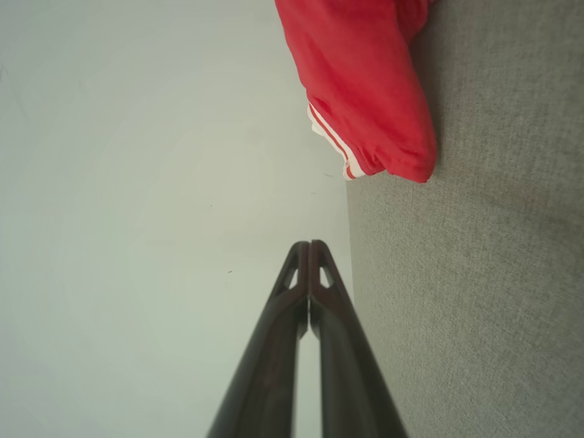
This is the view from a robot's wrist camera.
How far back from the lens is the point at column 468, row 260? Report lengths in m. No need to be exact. 0.15 m
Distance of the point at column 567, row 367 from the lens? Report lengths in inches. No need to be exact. 4 in
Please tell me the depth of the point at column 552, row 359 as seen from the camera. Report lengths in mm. 103 mm
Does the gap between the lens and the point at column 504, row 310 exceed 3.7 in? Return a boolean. true
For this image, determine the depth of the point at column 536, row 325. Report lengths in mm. 110 mm
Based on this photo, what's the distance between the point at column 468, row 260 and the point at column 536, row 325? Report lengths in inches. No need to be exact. 2 in
